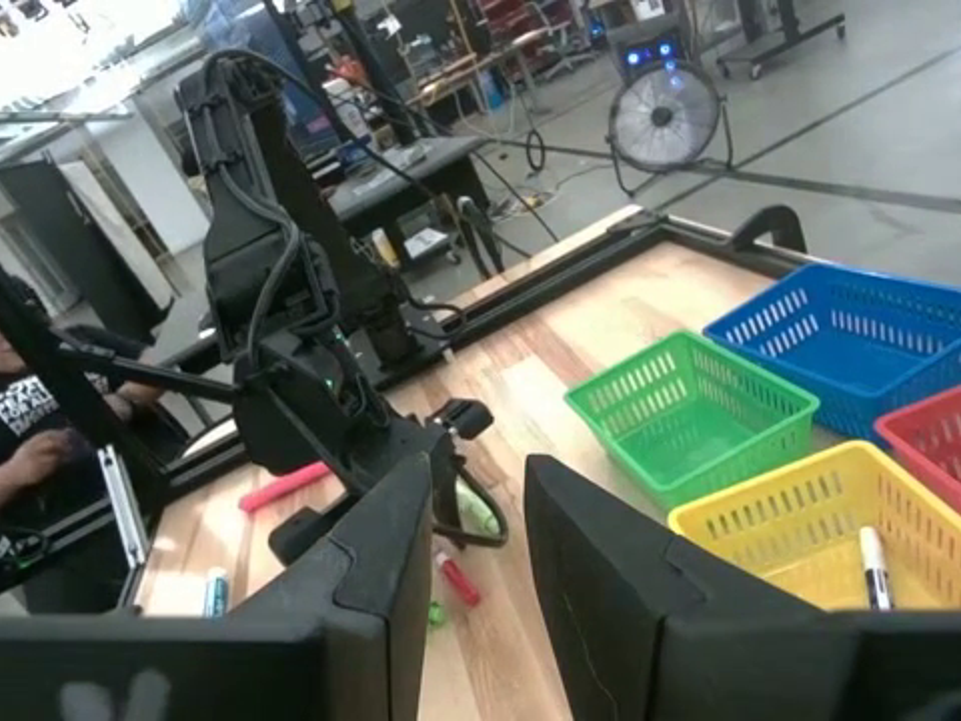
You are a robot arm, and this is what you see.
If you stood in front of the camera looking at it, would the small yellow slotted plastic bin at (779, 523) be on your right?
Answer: No
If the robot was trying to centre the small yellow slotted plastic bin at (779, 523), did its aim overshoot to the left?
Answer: Yes
